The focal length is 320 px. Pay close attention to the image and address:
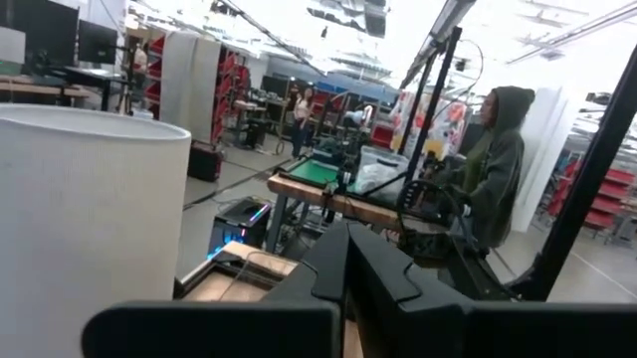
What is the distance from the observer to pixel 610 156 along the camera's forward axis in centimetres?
59.9

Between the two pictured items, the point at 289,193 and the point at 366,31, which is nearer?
the point at 289,193

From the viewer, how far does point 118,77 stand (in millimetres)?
3711

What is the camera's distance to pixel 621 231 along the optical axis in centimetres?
495.5

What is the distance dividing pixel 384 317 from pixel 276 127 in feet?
19.662

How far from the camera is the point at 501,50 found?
4909 millimetres

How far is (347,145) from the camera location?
2317 millimetres

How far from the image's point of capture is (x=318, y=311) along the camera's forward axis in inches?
1.36

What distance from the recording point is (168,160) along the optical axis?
0.279m

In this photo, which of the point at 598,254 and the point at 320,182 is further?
the point at 598,254

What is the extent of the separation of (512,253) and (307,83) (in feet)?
13.497

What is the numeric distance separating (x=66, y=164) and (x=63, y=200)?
2.7cm

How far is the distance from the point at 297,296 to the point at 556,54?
6.066 metres

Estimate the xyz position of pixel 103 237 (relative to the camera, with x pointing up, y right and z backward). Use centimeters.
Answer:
(-4.3, -17.1, -25.1)

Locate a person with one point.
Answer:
[499, 158]

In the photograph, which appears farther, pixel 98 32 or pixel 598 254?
pixel 598 254

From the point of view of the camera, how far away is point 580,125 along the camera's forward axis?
15.786ft

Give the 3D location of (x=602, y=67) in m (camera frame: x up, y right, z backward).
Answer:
(1.552, 3.816, -4.313)
